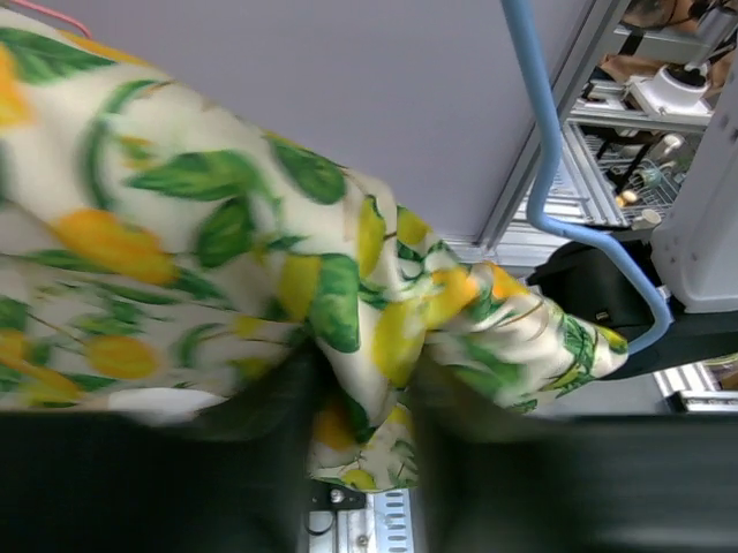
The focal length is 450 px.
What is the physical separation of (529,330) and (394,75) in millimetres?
467

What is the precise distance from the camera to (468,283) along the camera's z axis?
129mm

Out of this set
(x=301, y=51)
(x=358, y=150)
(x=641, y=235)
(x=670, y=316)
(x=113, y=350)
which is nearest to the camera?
(x=113, y=350)

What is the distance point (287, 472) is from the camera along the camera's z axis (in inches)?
2.85

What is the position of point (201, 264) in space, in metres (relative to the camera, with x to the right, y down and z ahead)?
(-0.042, -0.004, 0.112)

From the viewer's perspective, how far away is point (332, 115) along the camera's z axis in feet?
1.85

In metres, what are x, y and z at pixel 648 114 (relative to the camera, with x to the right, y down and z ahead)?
(0.711, -0.425, 1.137)

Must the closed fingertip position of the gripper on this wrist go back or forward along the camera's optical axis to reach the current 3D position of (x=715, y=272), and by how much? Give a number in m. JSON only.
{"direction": "forward", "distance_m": 0.105}

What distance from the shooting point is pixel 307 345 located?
125 millimetres

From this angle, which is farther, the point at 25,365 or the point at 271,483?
the point at 25,365

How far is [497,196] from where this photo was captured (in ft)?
2.27

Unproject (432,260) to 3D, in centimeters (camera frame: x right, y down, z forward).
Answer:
(1.8, -0.6, 12.7)

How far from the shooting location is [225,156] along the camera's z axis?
10.5 centimetres

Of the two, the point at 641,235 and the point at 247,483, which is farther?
the point at 641,235

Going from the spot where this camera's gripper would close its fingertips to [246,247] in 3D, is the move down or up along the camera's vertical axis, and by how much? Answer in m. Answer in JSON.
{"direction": "up", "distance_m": 0.028}

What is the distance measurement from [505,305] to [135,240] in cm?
10.2

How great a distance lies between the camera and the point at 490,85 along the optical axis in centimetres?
54.7

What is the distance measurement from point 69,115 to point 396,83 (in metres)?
0.49

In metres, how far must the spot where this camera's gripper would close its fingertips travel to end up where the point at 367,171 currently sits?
0.52

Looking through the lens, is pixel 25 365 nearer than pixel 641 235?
Yes

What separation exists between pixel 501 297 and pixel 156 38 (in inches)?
19.92

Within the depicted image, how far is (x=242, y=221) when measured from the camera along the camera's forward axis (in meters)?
0.11

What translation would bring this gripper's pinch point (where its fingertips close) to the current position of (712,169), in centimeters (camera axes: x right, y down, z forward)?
(17.8, -7.7, 8.0)

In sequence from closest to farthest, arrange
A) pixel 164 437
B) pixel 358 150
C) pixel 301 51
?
pixel 164 437
pixel 301 51
pixel 358 150

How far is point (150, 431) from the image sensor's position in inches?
1.34

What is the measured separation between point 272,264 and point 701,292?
0.887 feet

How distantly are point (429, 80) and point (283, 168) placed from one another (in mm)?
485
